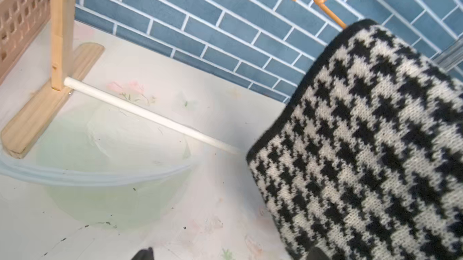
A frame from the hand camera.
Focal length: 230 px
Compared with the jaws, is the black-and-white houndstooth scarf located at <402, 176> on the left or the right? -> right
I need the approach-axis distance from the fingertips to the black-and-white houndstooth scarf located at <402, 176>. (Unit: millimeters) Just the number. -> 75
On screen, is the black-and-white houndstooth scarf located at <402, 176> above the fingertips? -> yes
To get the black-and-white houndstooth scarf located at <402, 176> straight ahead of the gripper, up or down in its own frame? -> down
